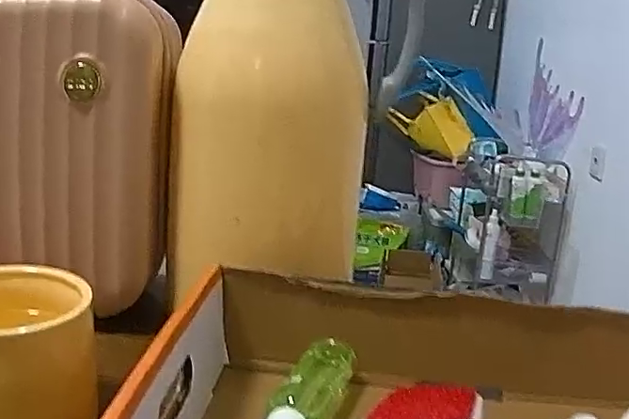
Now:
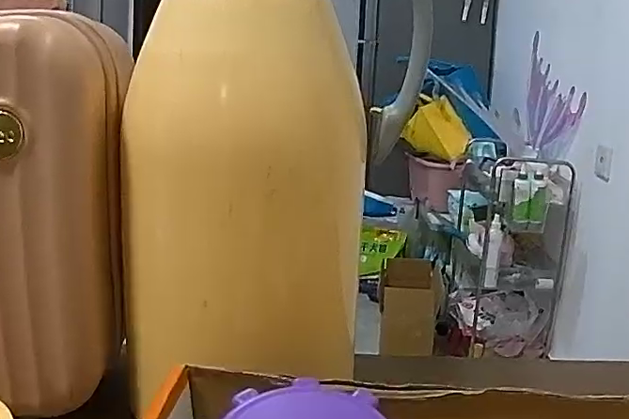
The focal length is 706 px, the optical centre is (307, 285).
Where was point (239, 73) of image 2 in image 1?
[271, 46]
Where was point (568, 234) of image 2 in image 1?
[562, 231]
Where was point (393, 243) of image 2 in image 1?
[395, 237]
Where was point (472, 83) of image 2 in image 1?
[477, 85]
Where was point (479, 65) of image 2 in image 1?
[485, 68]
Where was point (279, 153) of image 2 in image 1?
[299, 108]
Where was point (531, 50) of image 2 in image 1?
[535, 56]
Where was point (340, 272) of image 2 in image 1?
[343, 210]
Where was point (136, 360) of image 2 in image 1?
[175, 274]
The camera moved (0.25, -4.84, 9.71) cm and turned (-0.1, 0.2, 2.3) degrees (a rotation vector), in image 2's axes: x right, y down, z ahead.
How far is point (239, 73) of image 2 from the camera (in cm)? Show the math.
Match in image 1: (271, 46)
Lens distortion: too large to triangulate
Estimated depth: about 33.4 cm
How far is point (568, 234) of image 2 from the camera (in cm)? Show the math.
Match in image 1: (562, 231)
Lens distortion: too large to triangulate
Estimated depth: about 193.9 cm
